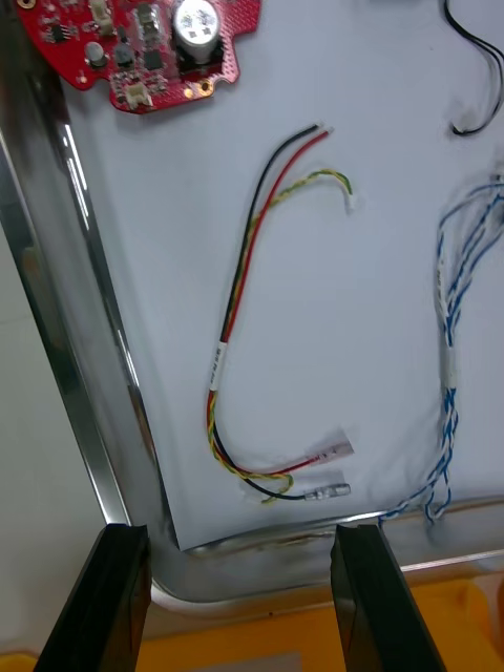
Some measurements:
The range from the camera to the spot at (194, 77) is 15.8 centimetres.
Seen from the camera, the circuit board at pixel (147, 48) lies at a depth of 15.4 centimetres.
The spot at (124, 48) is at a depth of 15.3 centimetres.
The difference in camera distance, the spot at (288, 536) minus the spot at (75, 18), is 5.7 centimetres.
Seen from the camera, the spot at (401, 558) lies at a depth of 18.8 centimetres.
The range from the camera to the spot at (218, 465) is 20.2 centimetres.
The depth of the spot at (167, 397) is 19.5 centimetres.
